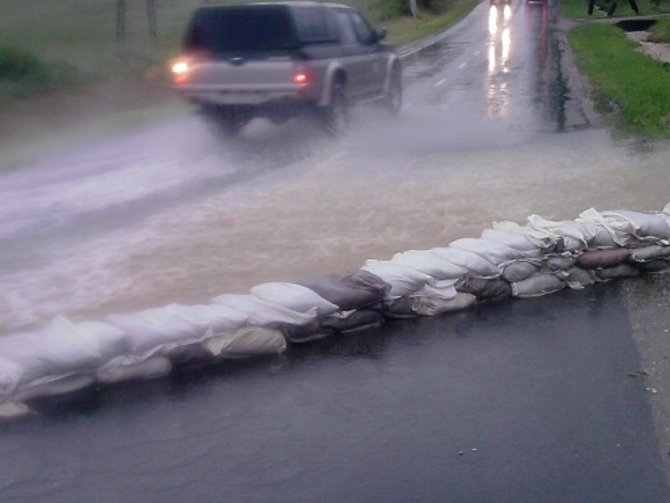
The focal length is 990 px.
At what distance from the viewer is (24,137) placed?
1661cm

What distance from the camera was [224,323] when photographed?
6084mm

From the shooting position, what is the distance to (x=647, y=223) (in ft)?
25.2

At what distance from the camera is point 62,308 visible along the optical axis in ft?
24.2

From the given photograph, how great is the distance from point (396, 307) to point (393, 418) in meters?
1.62

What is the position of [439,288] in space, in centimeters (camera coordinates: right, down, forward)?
(74, 26, 692)

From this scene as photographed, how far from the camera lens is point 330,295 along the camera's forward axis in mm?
6466

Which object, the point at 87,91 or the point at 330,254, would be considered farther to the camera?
the point at 87,91

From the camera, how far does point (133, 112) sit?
19158 millimetres

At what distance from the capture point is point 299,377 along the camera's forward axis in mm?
5802

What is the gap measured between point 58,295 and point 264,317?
90.0 inches

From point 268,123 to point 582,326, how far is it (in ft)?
34.9

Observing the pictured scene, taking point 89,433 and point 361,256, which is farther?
point 361,256

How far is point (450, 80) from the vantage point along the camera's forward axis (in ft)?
79.5

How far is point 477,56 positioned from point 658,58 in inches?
262

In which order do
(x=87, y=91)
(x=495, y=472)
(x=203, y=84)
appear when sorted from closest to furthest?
(x=495, y=472) < (x=203, y=84) < (x=87, y=91)

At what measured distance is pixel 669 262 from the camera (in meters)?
7.70

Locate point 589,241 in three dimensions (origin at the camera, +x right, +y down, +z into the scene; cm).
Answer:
(197, -8, 755)

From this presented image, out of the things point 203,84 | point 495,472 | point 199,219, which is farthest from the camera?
point 203,84

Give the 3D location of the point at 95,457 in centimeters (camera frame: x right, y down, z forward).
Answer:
(-115, 99, 482)

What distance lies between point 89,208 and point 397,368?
601 cm

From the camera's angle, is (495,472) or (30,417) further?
(30,417)

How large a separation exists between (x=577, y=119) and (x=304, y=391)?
12.2m
